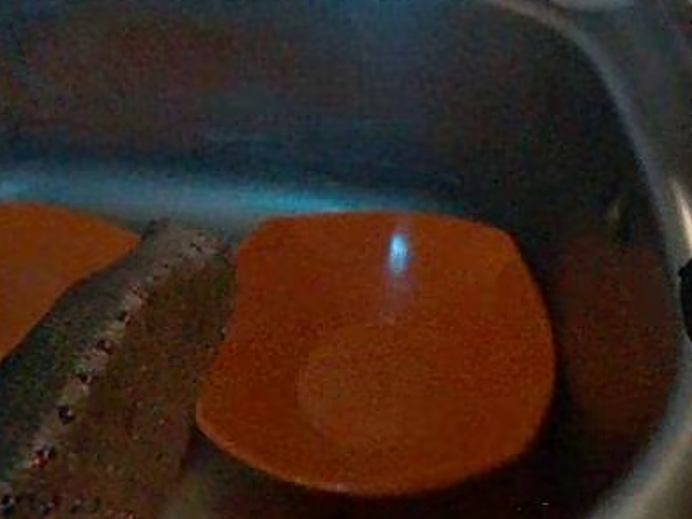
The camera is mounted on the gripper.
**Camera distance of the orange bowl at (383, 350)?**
15.9in.

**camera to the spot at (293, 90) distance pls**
17.5in.

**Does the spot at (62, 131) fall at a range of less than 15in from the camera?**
No.

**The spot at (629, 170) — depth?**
10.6in.

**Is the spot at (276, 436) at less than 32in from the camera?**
Yes.

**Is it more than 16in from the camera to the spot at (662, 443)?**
No.

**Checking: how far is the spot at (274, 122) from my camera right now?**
18.1in.

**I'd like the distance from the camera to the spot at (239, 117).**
18.2in.

